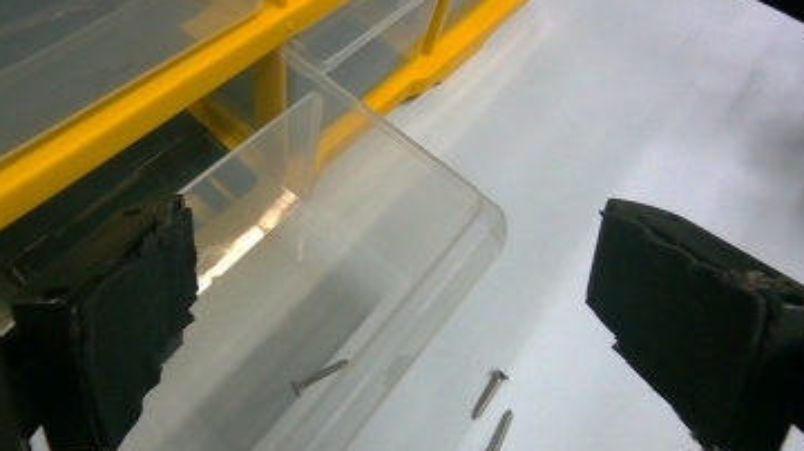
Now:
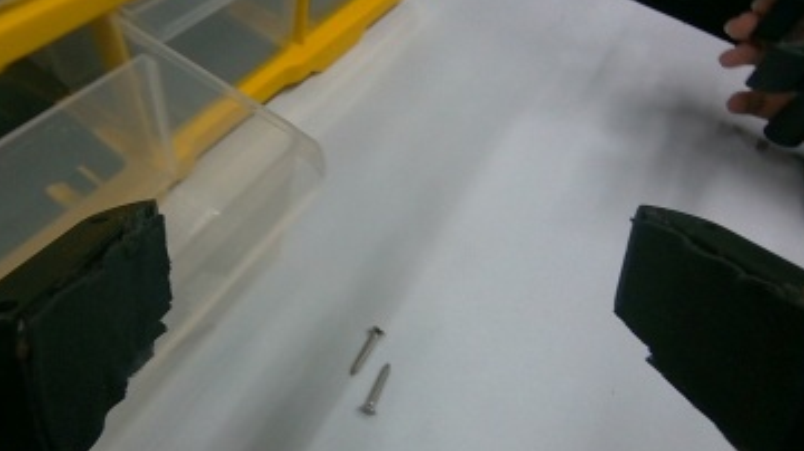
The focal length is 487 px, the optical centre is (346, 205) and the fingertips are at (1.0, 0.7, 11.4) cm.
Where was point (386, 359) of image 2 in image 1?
[509, 405]
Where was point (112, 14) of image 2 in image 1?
[283, 45]
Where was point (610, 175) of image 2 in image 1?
[750, 217]
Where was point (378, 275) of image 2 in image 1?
[501, 313]
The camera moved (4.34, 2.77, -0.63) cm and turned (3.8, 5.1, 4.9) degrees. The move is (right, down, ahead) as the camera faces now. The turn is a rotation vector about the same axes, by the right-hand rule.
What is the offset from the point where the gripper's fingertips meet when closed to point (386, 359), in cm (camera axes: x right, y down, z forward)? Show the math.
Match in image 1: (509, 405)
Lens distortion: small
With the camera's turn undone = (509, 405) rotated by (-3.8, -5.1, -4.9) degrees = (484, 425)
Shift in x = 484 − 386 = 98 px
Pixels from centre = 484 − 346 = 138 px
Depth = (focal length × move right − pixels from centre × move ahead) ÷ shift = (487 × 4.34 − 138 × (-0.63)) ÷ 98 = (2113.58 − (-86.94)) ÷ 98 = 2200.52 ÷ 98 = 22.5 cm
Right of the camera = (x − centre x) × depth ÷ focal length = (386 − 346) × 22.5 ÷ 487 = 1.8 cm
Down from the camera = (y − centre y) × depth ÷ focal length = (359 − 205) × 22.5 ÷ 487 = 7.1 cm
From the fingertips = (right, down, depth) − fingertips = (1.8, 7.1, 22.5) − (1.0, 0.7, 11.4) = (0.8, 6.4, 11.1) cm
Would the fingertips close on that exact spot? no
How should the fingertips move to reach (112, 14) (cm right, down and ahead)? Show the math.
Match in image 1: (283, 45)
Lens distortion: small
With the camera's turn undone = (283, 45) rotated by (-3.8, -5.1, -4.9) degrees = (228, 85)
Shift in x = 228 − 112 = 116 px
Pixels from centre = 228 − 346 = -118 px
Depth = (focal length × move right − pixels from centre × move ahead) ÷ shift = (487 × 4.34 − (-118) × (-0.63)) ÷ 116 = (2113.58 − 74.34) ÷ 116 = 2039.24 ÷ 116 = 17.6 cm
Right of the camera = (x − centre x) × depth ÷ focal length = (112 − 346) × 17.6 ÷ 487 = -8.5 cm
Down from the camera = (y − centre y) × depth ÷ focal length = (14 − 205) × 17.6 ÷ 487 = -6.9 cm
From the fingertips = (right, down, depth) − fingertips = (-8.5, -6.9, 17.6) − (1.0, 0.7, 11.4) = (-9.5, -7.6, 6.2) cm
Would the fingertips close on that exact spot? no
